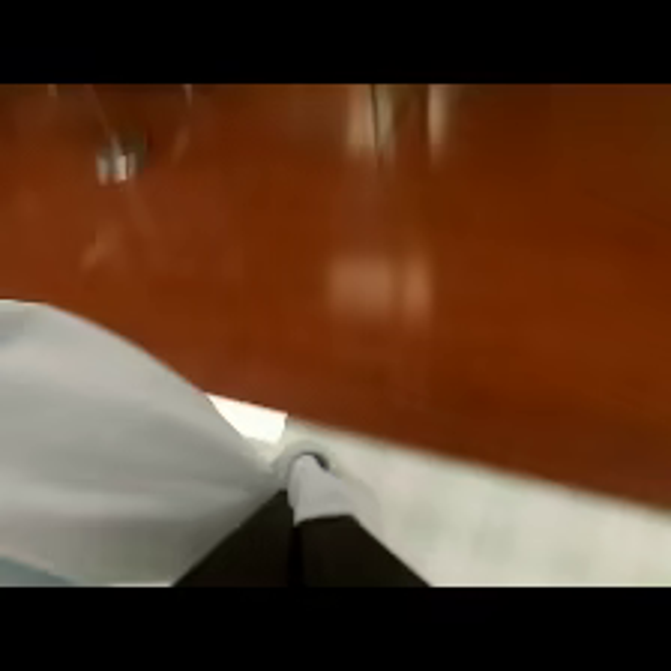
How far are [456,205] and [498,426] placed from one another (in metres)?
0.428

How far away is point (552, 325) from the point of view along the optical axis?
88.7 cm

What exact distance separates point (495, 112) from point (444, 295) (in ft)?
1.545

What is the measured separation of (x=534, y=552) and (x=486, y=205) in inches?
22.62

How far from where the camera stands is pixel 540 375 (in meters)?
0.840

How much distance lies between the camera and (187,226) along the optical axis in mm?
1193

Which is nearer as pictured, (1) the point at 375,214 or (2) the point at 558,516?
(2) the point at 558,516

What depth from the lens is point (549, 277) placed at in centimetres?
94.2

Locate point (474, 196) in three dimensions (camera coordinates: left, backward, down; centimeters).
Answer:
(-29.0, -108.5, -27.9)

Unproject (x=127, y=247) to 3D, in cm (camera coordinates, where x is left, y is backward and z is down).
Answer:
(28.3, -118.5, -21.7)

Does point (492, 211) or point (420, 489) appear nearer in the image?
point (420, 489)

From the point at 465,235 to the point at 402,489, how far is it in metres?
0.447

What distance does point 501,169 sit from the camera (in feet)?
3.662

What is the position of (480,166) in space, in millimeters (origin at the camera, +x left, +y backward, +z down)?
(-312, -1133, -341)

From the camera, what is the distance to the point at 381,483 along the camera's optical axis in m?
0.782

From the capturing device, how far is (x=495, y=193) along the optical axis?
1.080 m

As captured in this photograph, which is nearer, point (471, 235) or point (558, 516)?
point (558, 516)

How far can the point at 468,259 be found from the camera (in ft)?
3.264

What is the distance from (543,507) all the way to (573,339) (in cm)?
24.5

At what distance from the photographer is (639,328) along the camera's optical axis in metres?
0.861

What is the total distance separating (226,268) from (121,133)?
558 millimetres
